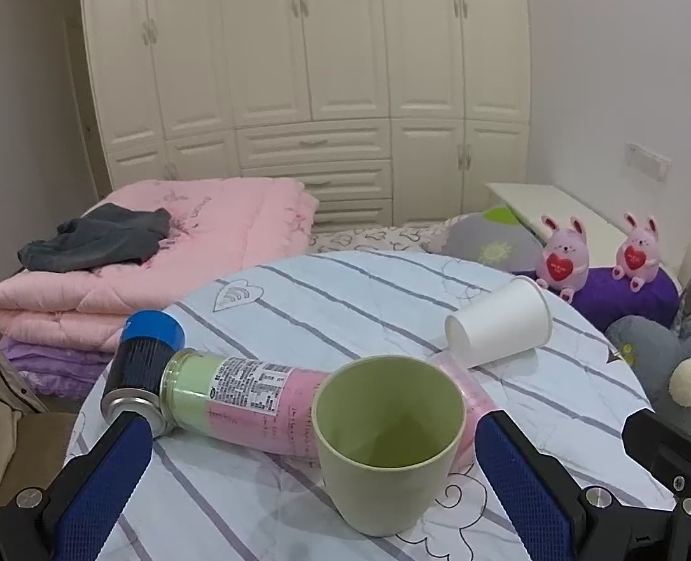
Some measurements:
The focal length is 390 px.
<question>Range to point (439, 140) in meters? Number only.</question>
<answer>1.897</answer>
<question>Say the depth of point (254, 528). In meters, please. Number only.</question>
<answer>0.209</answer>
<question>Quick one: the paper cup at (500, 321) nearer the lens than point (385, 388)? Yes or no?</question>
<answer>no</answer>
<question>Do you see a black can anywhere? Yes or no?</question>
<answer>yes</answer>
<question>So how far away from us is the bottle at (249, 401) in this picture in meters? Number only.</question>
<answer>0.240</answer>
